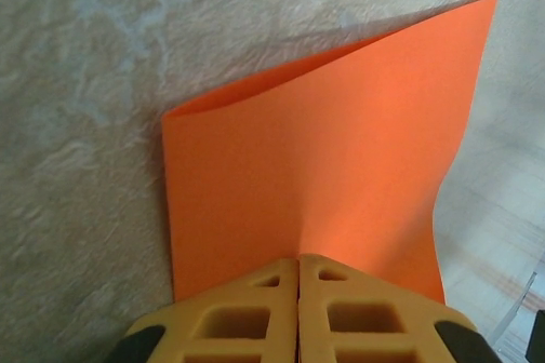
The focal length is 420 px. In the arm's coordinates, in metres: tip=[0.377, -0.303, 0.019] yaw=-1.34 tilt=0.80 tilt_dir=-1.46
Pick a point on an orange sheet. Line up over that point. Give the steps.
Orange sheet: at (321, 155)
Going straight down, the gripper lands at: (292, 271)
Error right in the picture ~ 0.005 m
Error up in the picture ~ 0.031 m
Picture right, in the arm's axes = (cos(yaw), sin(yaw)) = (cos(-1.34), sin(-1.34)) = (0.229, -0.973)
Picture up, in the arm's axes = (-sin(yaw), cos(yaw)) = (0.973, 0.229)
Move = error right * picture right + error up * picture up = 0.005 * (0.229, -0.973) + 0.031 * (0.973, 0.229) = (0.031, 0.002) m
Target = tip + move = (0.377, -0.303) + (0.031, 0.002) = (0.408, -0.301) m
Length of the move = sqrt(0.031**2 + 0.002**2) = 0.031 m
Lined up to begin with (within 0.02 m)? 0.031 >= 0.02, so no
